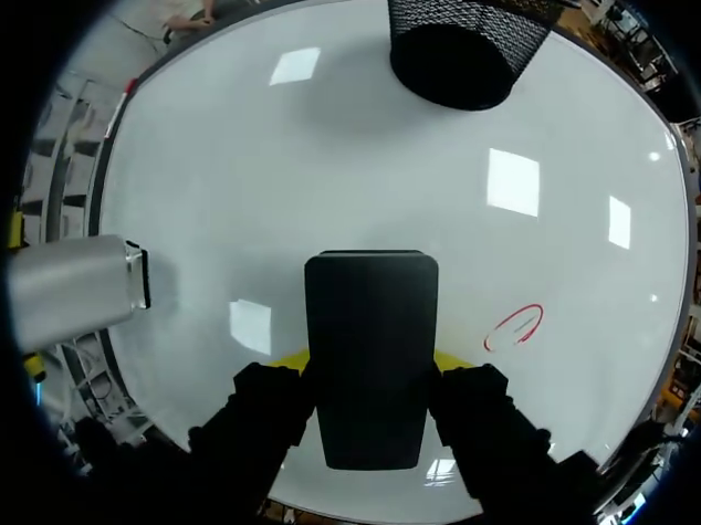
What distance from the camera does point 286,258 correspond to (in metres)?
0.133

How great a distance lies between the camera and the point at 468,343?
4.54 inches

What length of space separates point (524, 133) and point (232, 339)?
241mm

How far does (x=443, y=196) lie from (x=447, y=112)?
5.4 cm

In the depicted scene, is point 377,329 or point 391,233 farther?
point 391,233

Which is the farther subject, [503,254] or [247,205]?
[247,205]

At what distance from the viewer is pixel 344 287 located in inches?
3.21

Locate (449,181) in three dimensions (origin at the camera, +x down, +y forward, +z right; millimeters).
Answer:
(-43, 111, 52)

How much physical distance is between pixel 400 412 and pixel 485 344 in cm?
6.5

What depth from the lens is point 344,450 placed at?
0.087 meters

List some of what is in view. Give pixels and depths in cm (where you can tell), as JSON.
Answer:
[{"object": "black mesh cup", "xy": [468, 48]}, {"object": "eraser", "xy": [369, 352], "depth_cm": 8.3}]

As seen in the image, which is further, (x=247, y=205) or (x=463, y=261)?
(x=247, y=205)

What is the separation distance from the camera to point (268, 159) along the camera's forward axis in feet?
0.428

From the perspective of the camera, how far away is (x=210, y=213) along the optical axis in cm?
14.3

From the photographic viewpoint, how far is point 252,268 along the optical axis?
13.8 cm

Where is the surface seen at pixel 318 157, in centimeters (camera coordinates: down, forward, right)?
(-6.0, 12.4, -1.9)

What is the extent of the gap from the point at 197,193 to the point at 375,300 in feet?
0.514

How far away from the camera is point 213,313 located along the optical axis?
15.0 cm
